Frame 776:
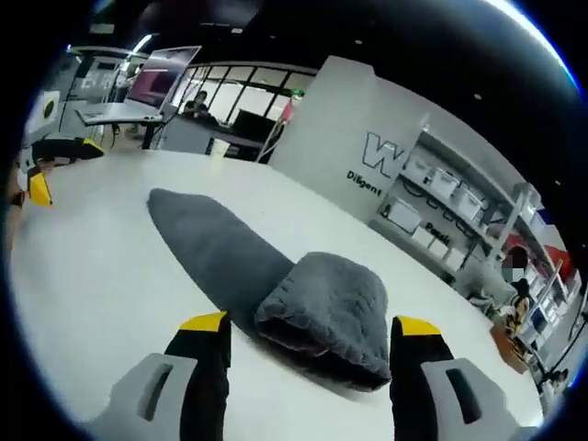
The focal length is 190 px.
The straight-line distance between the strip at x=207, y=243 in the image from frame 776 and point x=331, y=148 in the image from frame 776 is 264.3 cm.
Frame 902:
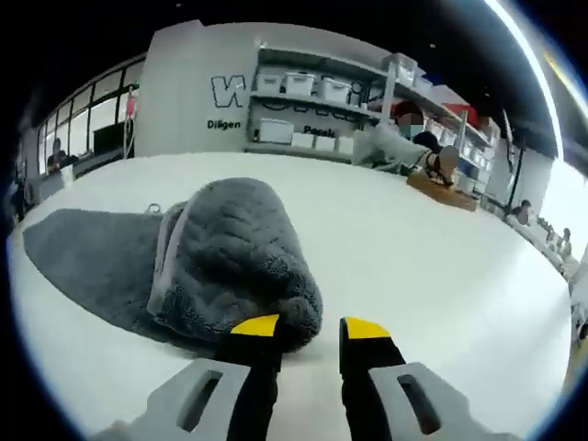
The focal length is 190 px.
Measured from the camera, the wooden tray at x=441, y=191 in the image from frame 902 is 62.7 cm away.
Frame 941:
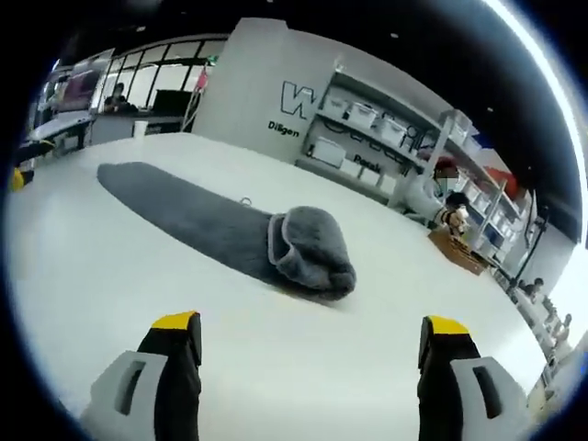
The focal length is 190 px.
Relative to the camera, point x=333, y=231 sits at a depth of 31.5 cm.
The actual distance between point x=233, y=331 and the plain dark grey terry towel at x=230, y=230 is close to 17.0 cm.
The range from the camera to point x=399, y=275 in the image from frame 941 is 40.6 cm.
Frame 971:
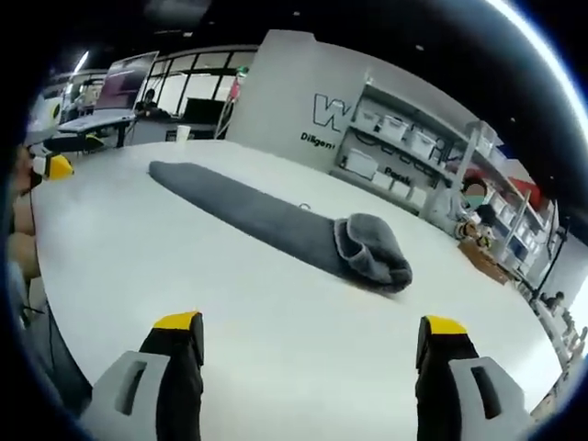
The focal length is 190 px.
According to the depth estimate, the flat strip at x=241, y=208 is 33.8 cm from the camera.
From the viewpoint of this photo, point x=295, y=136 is 259.5 cm away.
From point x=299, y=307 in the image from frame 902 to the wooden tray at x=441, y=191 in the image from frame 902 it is 78.5 cm.
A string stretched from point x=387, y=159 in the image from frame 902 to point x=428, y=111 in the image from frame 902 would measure 234.9 cm.
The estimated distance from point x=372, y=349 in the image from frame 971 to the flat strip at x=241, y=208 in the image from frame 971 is 30.2 cm.
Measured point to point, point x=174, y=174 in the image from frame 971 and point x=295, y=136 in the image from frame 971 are 255.2 cm apart.
